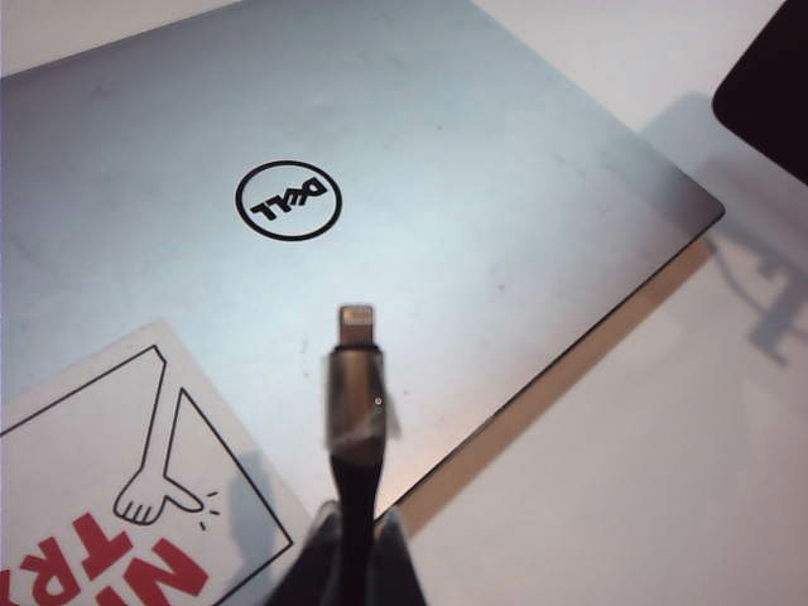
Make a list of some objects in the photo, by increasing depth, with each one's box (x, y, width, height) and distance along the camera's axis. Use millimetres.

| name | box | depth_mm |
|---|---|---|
| black plastic object | [331, 456, 52, 150] | 92 |
| white sticker | [0, 322, 309, 284] | 164 |
| silver Dell laptop | [1, 0, 721, 511] | 227 |
| black plastic object | [712, 0, 96, 184] | 273 |

